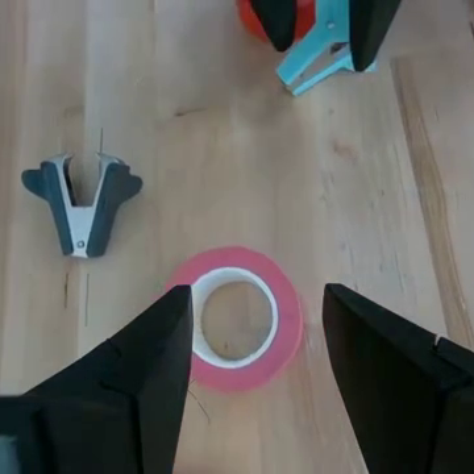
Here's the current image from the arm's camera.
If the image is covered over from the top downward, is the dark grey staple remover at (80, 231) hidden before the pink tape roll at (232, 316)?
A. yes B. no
A.
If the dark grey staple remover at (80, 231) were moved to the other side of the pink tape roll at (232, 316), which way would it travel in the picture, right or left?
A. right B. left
A.
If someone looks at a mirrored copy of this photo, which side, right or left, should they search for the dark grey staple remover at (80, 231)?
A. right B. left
A.
